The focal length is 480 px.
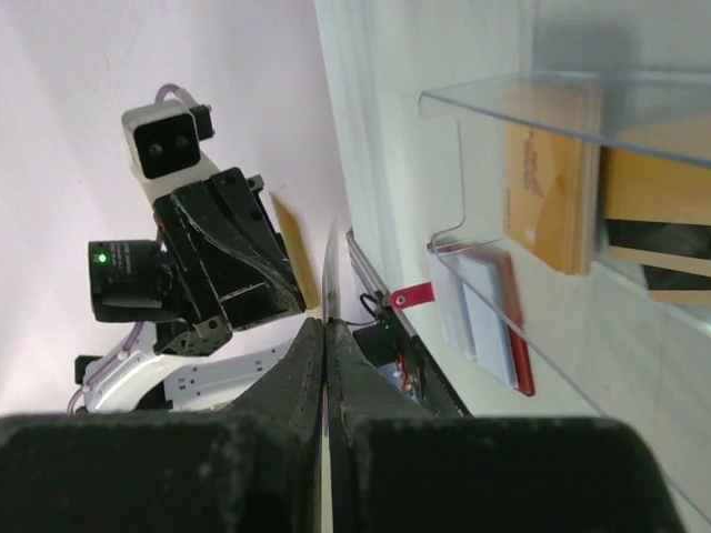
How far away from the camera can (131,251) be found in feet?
1.160

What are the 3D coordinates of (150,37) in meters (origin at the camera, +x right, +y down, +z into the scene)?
(-0.319, -0.356, 0.721)

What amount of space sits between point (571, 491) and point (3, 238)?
0.994m

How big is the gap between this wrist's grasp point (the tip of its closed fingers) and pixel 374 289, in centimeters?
67.5

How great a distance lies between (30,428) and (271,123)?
0.847 meters

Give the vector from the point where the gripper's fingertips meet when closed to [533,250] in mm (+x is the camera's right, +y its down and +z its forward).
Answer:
(104, -26, 112)

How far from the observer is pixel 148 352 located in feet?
1.530

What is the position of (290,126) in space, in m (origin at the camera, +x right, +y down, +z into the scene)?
(-0.116, -0.248, 0.838)

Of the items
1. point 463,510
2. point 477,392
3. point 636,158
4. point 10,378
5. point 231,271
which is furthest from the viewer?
point 10,378

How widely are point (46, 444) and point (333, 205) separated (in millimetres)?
910

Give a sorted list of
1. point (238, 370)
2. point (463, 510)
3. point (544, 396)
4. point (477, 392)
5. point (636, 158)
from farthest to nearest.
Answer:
point (238, 370)
point (477, 392)
point (544, 396)
point (636, 158)
point (463, 510)

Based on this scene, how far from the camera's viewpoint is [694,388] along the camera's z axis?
204 millimetres

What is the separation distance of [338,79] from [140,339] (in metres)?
0.459

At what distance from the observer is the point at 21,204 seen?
780 mm

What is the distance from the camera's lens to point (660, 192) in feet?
0.615

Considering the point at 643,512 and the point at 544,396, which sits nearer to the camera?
the point at 643,512

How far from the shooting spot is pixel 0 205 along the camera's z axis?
0.772m

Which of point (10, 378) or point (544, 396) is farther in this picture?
point (10, 378)

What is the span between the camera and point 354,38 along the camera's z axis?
56.1 cm

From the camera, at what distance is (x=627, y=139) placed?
201 mm

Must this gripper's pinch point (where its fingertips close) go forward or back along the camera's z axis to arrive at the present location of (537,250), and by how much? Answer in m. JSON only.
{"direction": "forward", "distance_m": 0.109}

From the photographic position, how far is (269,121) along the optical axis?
32.49 inches

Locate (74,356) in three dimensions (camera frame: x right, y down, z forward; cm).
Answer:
(-57.7, 18.6, 94.3)

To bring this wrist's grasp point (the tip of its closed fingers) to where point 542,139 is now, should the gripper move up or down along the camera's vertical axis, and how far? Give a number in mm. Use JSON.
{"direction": "up", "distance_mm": 77}

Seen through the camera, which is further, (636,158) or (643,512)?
(636,158)

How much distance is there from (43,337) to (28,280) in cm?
12.9

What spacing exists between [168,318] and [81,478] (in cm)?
38.2
